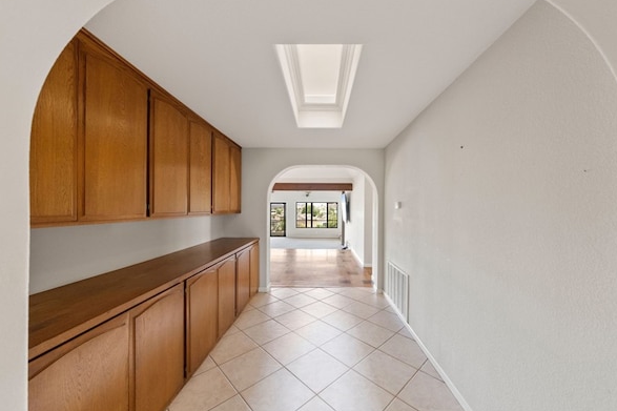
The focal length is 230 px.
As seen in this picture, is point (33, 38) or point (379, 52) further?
point (379, 52)

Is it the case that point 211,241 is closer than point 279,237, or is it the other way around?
point 211,241

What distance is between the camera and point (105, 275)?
69.1 inches

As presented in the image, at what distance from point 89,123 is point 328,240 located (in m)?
9.49

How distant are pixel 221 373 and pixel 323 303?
5.51 feet

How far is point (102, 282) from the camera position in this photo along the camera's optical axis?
1617mm

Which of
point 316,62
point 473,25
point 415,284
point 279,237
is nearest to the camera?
point 473,25

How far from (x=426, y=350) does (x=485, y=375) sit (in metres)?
0.84

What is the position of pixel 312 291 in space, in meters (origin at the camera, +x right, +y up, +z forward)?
(0.08, -1.41, 3.82)

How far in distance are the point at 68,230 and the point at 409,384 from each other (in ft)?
8.71

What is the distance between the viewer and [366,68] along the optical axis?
161 centimetres

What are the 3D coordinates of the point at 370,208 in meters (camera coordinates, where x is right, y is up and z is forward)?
(1.51, -0.08, 5.58)

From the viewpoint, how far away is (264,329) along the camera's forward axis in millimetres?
2650

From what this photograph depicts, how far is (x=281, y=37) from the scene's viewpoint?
1.33 metres

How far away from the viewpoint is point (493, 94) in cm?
133

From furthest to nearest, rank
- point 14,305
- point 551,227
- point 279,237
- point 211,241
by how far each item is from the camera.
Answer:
1. point 279,237
2. point 211,241
3. point 551,227
4. point 14,305

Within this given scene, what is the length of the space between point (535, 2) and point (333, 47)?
3.78 feet

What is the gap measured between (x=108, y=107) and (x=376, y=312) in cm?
330

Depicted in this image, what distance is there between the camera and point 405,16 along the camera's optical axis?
1.15 m

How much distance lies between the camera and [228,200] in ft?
11.0

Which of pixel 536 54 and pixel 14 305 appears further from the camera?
pixel 536 54

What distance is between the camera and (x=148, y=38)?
138 cm

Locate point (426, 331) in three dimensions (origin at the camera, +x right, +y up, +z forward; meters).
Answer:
(1.11, -1.18, 2.15)
